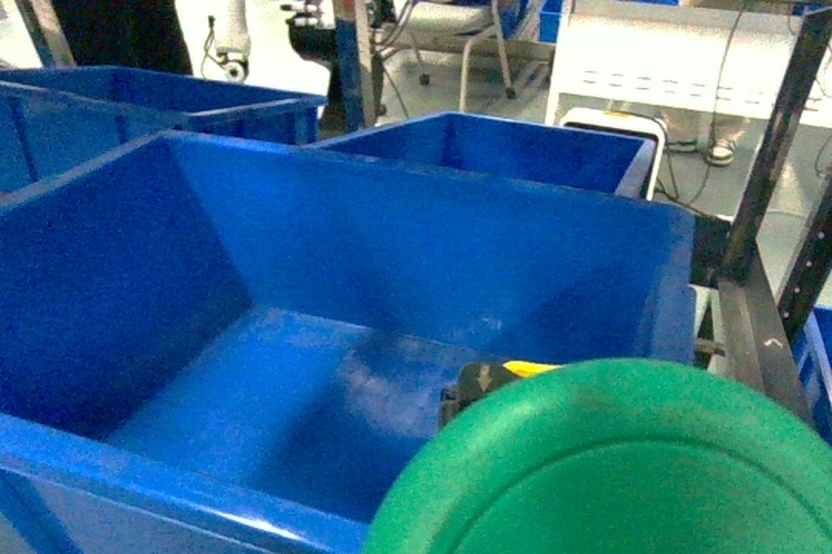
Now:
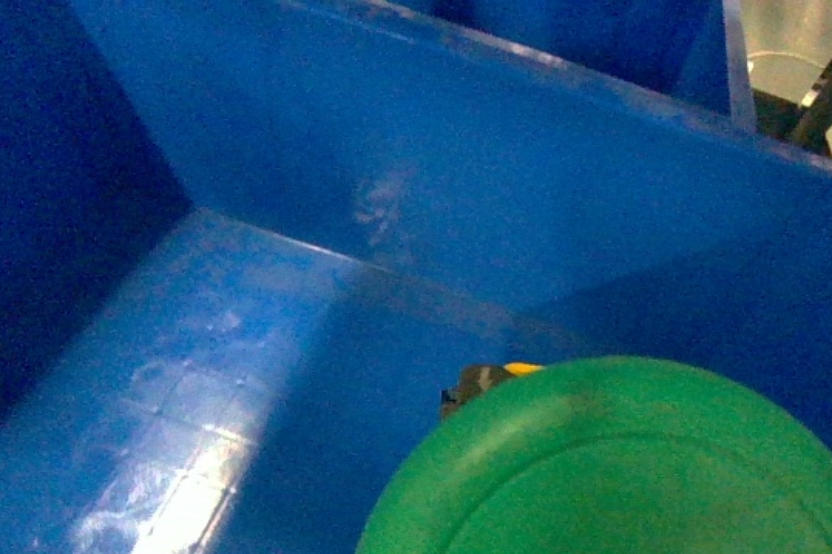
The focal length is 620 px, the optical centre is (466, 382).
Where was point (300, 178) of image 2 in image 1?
[322, 271]
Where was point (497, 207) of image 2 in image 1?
[449, 270]
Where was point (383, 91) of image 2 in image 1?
[368, 203]
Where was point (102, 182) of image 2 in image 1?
[194, 289]
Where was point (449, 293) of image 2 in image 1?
[429, 344]
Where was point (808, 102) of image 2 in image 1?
[733, 218]
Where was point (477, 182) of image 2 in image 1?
[434, 255]
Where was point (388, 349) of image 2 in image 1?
[382, 377]
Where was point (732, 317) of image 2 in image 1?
[622, 327]
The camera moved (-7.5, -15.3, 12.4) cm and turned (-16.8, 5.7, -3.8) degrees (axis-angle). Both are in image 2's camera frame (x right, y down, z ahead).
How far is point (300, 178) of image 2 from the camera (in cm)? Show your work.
Same point in image 1: (322, 271)
Lens distortion: small
With the camera's turn undone = (322, 271) rotated by (16.8, -5.7, 3.8) degrees = (251, 46)
Shift in y = 46 - 178 = -132 px
Pixels from centre = 46 - 382 = -336 px
Depth = (focal length * move down - pixels from centre * move ahead) / shift = (620 * (-15.3) - (-336) * 12.4) / (-132) = (-9486 - (-4166.4)) / (-132) = -5319.6 / (-132) = 40.3 cm
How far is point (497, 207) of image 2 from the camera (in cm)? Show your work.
Same point in image 1: (449, 270)
Lens distortion: small
With the camera's turn undone = (449, 270) rotated by (16.8, -5.7, 3.8) degrees = (396, 61)
Shift in y = 61 - 207 = -146 px
Pixels from centre = 61 - 382 = -321 px
Depth = (focal length * move down - pixels from centre * move ahead) / shift = (620 * (-15.3) - (-321) * 12.4) / (-146) = (-9486 - (-3980.4)) / (-146) = -5505.6 / (-146) = 37.7 cm
